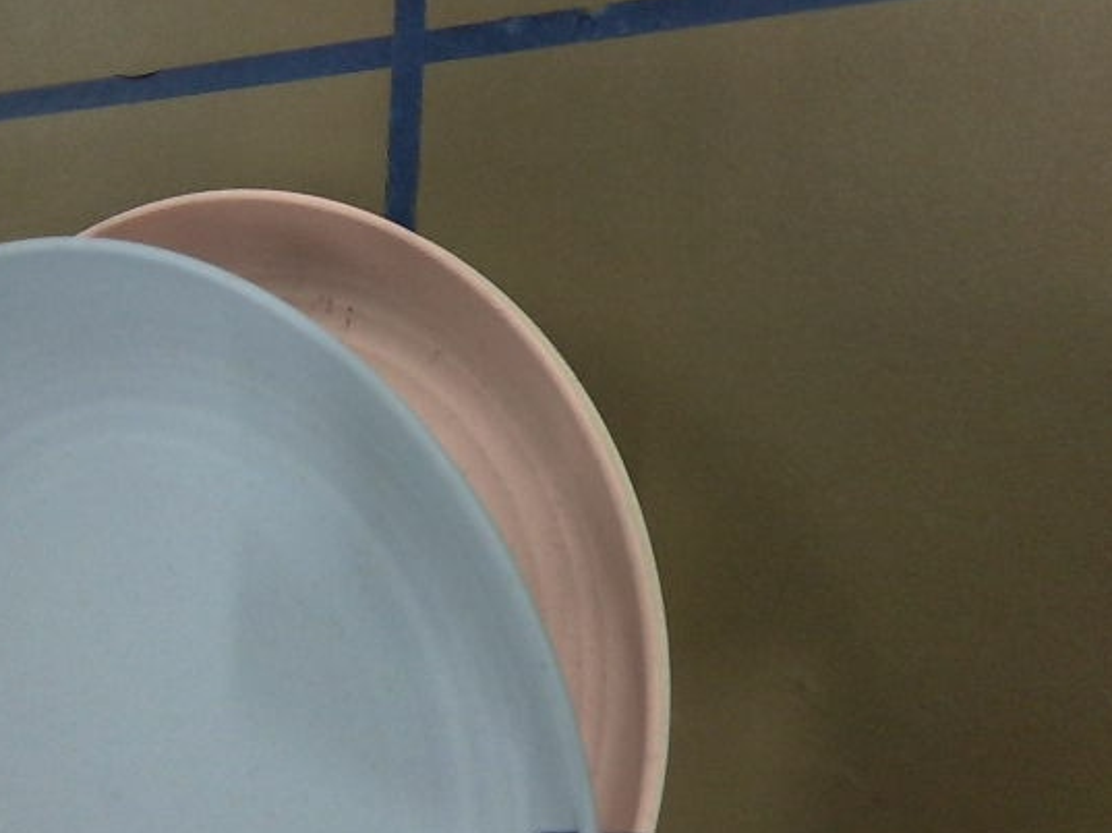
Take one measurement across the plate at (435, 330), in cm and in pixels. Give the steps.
Physical size ≈ 15.5 cm
Opposite edges: (235, 191), (668, 691)
Size in the image = √((668 − 235)² + (691 − 191)²) = 661 px
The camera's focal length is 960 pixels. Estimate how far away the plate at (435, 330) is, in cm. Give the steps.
Distance from the camera = focal length × physical size / size in the image = 960 × 15.5 / 661 = 22.5 cm
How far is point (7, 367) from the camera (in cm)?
20.2
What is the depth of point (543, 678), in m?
0.161
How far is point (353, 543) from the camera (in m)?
0.187
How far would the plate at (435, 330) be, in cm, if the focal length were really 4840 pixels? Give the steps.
Distance from the camera = focal length × physical size / size in the image = 4840 × 15.5 / 661 = 113.5 cm
